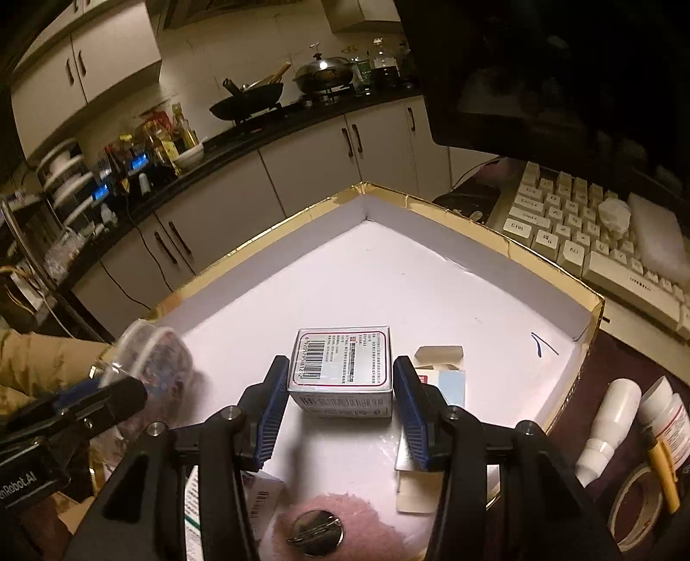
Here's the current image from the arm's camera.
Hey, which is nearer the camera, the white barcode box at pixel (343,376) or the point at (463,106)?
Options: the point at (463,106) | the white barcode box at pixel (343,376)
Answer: the white barcode box at pixel (343,376)
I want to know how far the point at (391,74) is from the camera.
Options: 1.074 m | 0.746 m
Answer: 1.074 m
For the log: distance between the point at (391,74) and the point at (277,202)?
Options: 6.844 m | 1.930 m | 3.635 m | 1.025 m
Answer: 1.025 m
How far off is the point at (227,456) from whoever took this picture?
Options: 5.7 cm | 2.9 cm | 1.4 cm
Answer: 5.7 cm
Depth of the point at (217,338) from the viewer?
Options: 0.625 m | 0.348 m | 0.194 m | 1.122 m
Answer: 0.194 m
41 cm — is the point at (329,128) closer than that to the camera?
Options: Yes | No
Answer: No
